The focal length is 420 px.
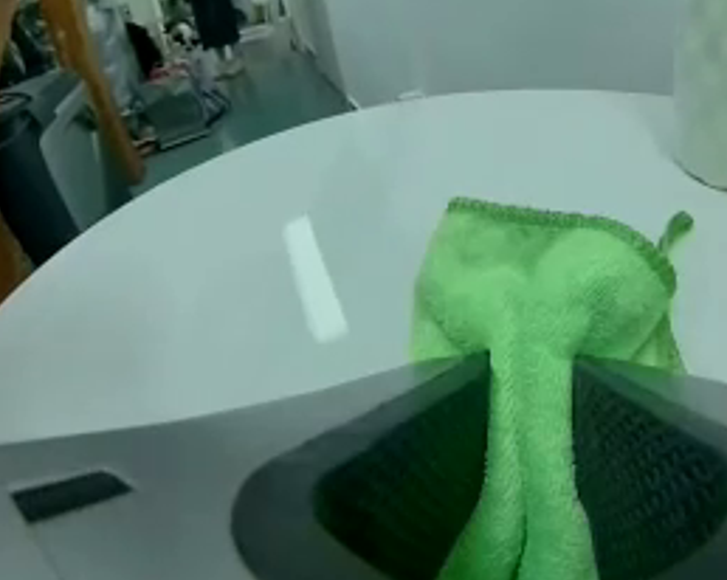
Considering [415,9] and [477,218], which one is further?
[415,9]

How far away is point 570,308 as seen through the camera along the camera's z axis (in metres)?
0.104

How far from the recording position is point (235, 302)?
213 millimetres

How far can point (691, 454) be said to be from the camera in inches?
2.38

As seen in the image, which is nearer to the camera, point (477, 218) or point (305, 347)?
point (477, 218)

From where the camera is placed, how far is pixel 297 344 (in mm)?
184

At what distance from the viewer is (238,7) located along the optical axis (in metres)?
3.246

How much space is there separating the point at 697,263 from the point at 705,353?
0.143ft

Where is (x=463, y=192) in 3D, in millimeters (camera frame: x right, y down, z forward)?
(50, -50, 217)

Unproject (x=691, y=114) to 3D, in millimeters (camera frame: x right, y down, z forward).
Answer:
(146, -74, 141)

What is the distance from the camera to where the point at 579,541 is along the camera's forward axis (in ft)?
0.323

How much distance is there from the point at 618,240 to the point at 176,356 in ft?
0.601

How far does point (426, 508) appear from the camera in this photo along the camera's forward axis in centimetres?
9.4

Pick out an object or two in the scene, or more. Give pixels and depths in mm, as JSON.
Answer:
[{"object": "bright green microfibre cloth", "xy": [539, 285], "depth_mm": 109}]

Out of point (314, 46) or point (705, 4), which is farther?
point (314, 46)

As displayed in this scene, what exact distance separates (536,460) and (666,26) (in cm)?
40.2

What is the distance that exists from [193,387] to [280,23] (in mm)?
4409

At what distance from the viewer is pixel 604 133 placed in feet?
0.699
